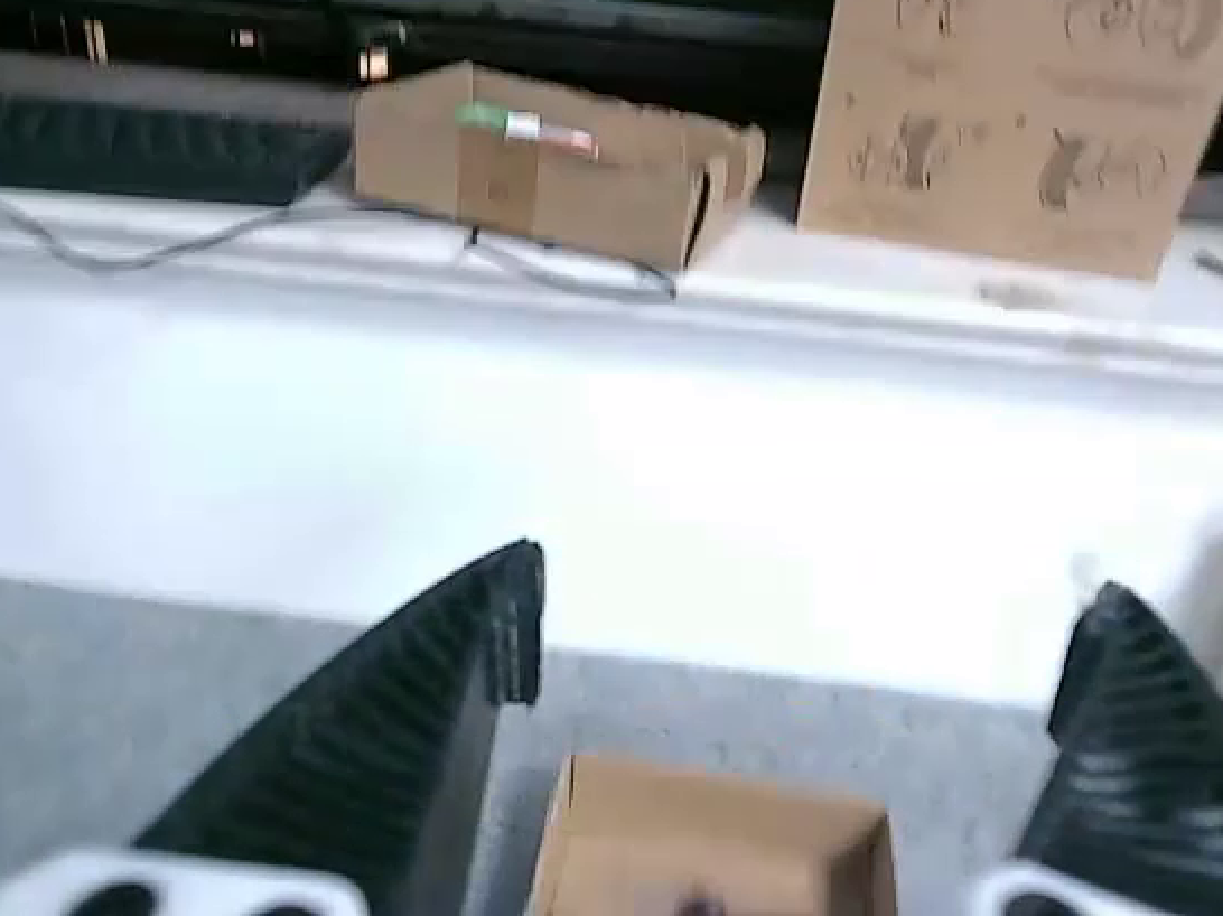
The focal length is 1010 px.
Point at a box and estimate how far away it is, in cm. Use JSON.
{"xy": [711, 832], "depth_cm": 50.3}
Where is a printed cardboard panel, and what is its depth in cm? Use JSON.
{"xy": [1047, 54], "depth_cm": 48.4}
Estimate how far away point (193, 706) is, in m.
0.562
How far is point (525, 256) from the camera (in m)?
0.495
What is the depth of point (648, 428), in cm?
56.4
